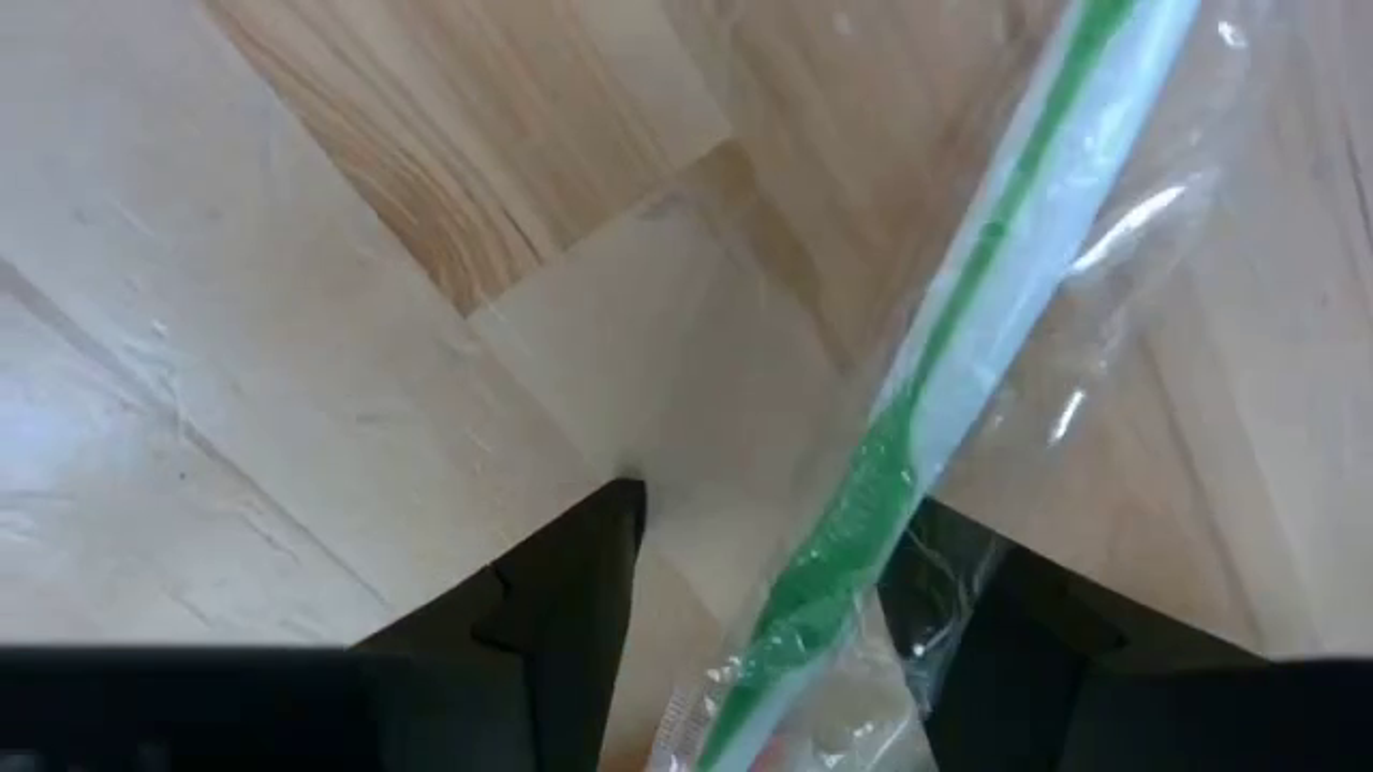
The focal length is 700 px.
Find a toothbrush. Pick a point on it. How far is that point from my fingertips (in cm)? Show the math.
Where the fingertips would meet: at (757, 508), depth ≈ 10.9 cm
Toothbrush: at (1112, 46), depth ≈ 7.3 cm
Forward = object depth - fingertip depth = 7.3 - 10.9 = -3.6 cm
Right of the fingertips ≈ 3.4 cm
Down from the fingertips ≈ -5.5 cm
Straight-line distance = √(forward² + right² + down²) = √((-3.6)² + 3.4² + (-5.5)²) = 7.4 cm
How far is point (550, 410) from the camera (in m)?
0.091
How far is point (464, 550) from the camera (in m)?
0.101
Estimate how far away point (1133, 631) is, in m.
0.061
